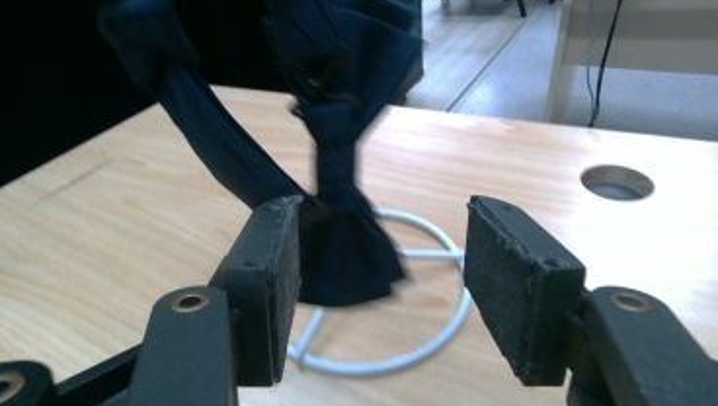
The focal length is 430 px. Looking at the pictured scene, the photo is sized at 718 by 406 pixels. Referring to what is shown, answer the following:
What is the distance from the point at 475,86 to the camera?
6.840 ft

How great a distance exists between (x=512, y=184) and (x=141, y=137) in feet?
1.356

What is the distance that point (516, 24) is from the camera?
9.047ft

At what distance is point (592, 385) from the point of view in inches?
2.66

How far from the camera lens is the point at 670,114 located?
1.666m

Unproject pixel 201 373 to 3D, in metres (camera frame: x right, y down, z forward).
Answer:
(-0.020, 0.022, 0.054)

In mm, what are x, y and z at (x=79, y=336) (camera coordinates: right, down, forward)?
(-179, 85, 264)

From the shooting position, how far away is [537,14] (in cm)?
286.9

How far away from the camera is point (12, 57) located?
0.845 meters

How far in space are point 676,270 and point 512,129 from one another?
7.72 inches

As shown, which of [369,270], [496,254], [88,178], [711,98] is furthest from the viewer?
[711,98]

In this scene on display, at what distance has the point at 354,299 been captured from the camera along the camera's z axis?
0.527ft

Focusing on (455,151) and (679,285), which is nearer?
(679,285)

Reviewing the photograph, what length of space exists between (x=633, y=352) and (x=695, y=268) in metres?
0.259

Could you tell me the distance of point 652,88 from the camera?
1.846m

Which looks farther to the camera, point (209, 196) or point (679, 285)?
point (209, 196)

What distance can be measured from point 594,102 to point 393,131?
119.6cm

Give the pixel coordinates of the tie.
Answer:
(338, 219)
